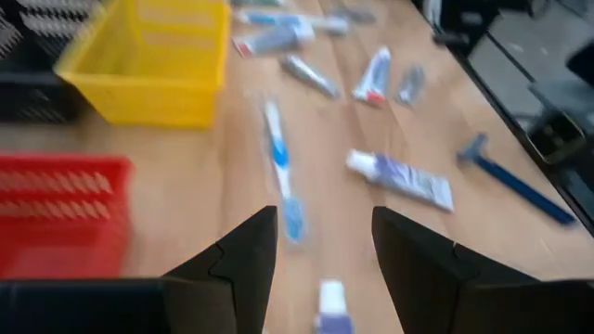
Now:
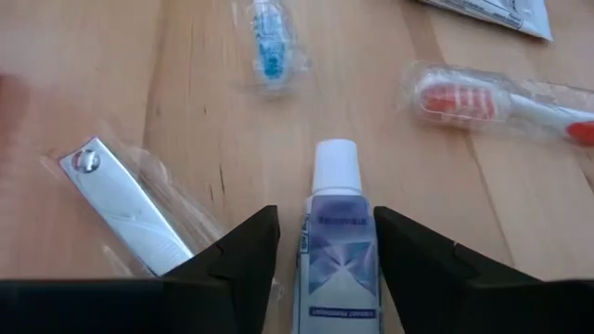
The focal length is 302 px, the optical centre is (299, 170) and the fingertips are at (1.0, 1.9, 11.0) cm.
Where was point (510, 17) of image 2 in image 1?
[430, 198]
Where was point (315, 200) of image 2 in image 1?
[322, 318]
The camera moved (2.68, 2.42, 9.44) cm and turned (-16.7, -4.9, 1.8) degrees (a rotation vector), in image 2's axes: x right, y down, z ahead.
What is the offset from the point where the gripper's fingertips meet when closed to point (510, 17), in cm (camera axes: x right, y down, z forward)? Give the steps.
In image 1: (430, 198)
Lens distortion: small
With the camera's turn undone = (430, 198) rotated by (16.7, 4.9, -1.8) degrees = (464, 103)
Parallax in y = 103 - 17 = 86 px
Pixels from centre = 103 - 170 = -67 px
Depth = (focal length * move down - pixels from centre * move ahead) / parallax = (302 * 2.42 - (-67) * 9.44) / 86 = (730.84 - (-632.48)) / 86 = 1363.32 / 86 = 15.9 cm
Right of the camera: about 11.3 cm
Down from the camera: about -8.3 cm
Offset = (right, down, depth) - fingertips = (11.3, -8.3, 15.9) - (1.0, 1.9, 11.0) = (10.3, -10.2, 4.9) cm
Between the fingers? no
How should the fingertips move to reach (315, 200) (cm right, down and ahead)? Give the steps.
In image 1: (322, 318)
Lens distortion: small
With the camera's turn undone = (322, 318) rotated by (16.7, 4.9, -1.8) degrees = (348, 220)
Parallax in x = 348 - 315 = 33 px
Pixels from centre = 348 - 299 = 49 px
Depth = (focal length * move right - pixels from centre * move ahead) / parallax = (302 * 2.68 - 49 * 9.44) / 33 = (809.36 - 462.56) / 33 = 346.8 / 33 = 10.5 cm
Right of the camera = (x - centre x) * depth / focal length = (315 - 299) * 10.5 / 302 = 0.6 cm
Down from the camera = (y - centre y) * depth / focal length = (200 - 170) * 10.5 / 302 = 1.0 cm
Offset = (right, down, depth) - fingertips = (0.6, 1.0, 10.5) - (1.0, 1.9, 11.0) = (-0.4, -0.9, -0.5) cm
Between the fingers? yes
